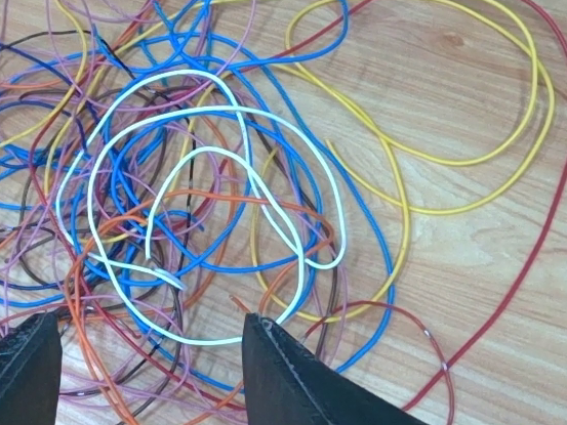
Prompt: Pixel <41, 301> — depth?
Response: The depth is 0.294 m.

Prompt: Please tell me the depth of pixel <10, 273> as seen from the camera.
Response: The depth is 0.300 m.

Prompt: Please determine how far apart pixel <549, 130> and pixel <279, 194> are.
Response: Estimated: 0.118 m.

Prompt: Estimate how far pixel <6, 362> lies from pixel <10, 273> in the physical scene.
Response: 0.214 m

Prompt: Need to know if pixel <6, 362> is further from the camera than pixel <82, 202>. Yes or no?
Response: No

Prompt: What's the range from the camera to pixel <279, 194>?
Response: I'd estimate 0.312 m.

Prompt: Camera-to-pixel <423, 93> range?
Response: Estimated at 0.325 m.

